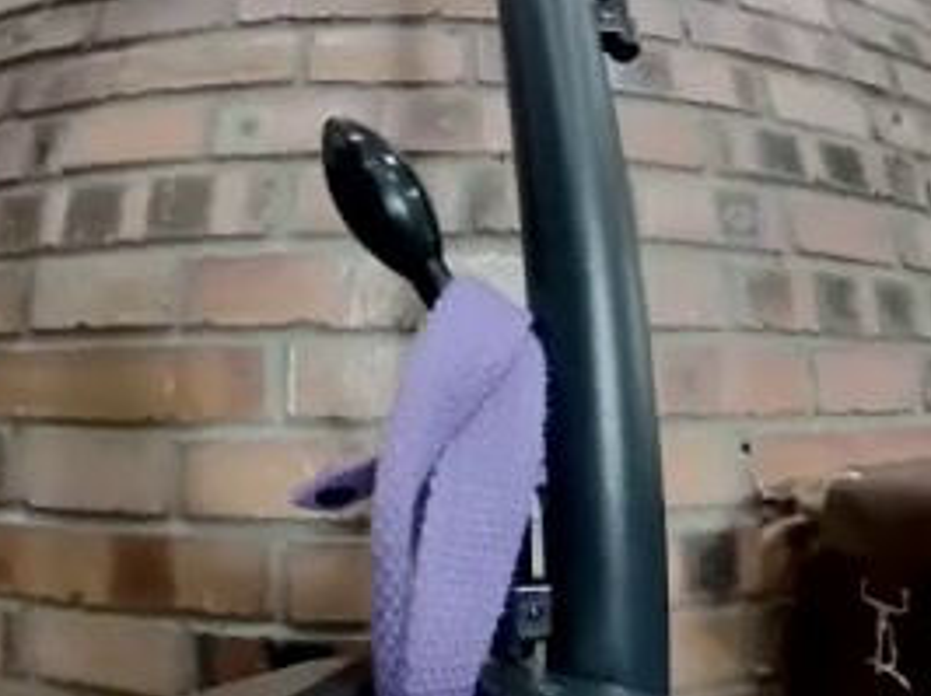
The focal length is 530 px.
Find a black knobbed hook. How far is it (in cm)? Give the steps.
Position in the image: (386, 211)
Opposite edges: (350, 232), (423, 184)
Apparent span = √((423 - 350)² + (232 - 184)²) = 87 px
Physical span ≈ 2.0 cm
Distance from the camera = focal length × physical span / apparent span = 530 × 2.0 / 87 = 12.2 cm
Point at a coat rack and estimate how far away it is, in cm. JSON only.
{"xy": [568, 372], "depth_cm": 10.9}
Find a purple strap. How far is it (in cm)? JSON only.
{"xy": [446, 547], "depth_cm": 9.4}
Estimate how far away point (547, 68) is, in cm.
12.0
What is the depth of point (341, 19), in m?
0.36
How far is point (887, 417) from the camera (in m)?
0.35
